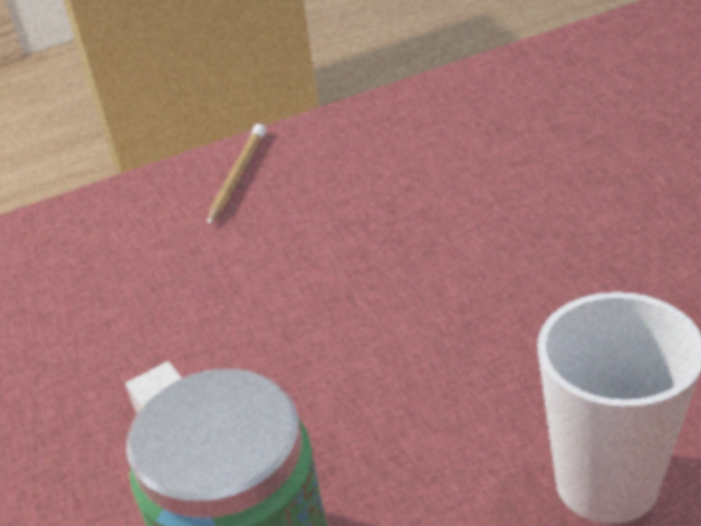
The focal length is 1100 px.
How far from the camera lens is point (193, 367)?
24.13 inches

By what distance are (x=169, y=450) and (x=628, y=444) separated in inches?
7.48

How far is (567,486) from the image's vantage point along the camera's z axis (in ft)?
1.647

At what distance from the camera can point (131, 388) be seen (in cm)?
57.8

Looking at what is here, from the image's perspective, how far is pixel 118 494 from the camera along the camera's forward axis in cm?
54.7

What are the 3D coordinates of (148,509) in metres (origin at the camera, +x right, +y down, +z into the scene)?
(-0.083, 0.101, 0.439)

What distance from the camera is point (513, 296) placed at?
2.067ft

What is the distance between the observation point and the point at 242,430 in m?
0.442

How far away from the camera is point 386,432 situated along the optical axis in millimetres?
561

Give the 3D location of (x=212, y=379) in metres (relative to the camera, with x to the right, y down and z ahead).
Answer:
(-0.059, 0.050, 0.466)

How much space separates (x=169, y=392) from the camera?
463 millimetres
